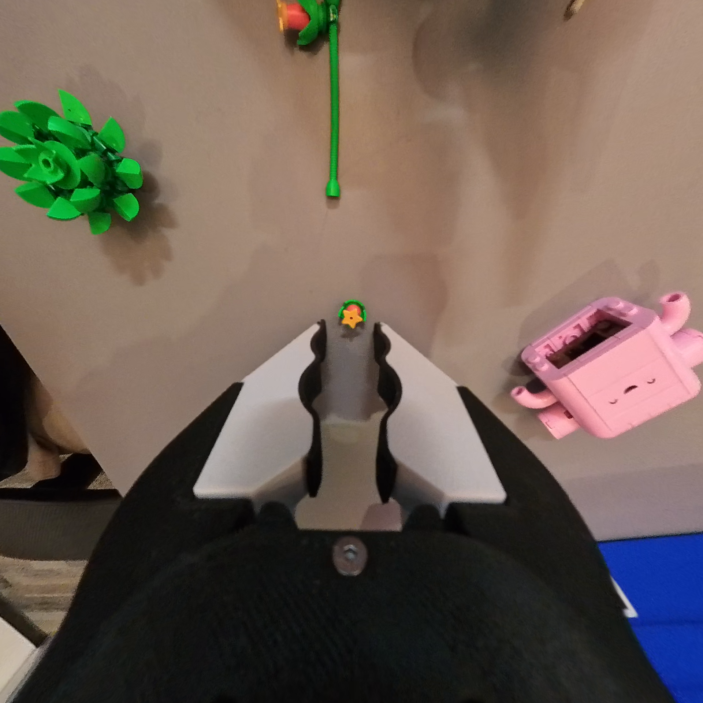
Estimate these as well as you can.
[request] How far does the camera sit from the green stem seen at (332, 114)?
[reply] about 0.122 metres
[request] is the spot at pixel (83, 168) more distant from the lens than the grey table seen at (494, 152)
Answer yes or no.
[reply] no
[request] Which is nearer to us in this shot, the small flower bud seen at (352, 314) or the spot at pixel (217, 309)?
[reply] the small flower bud seen at (352, 314)
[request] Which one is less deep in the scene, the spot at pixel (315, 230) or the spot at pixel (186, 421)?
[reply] the spot at pixel (315, 230)
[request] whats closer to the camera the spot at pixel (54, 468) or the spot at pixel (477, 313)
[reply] the spot at pixel (477, 313)
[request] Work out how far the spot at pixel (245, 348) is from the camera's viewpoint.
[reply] about 0.176 metres
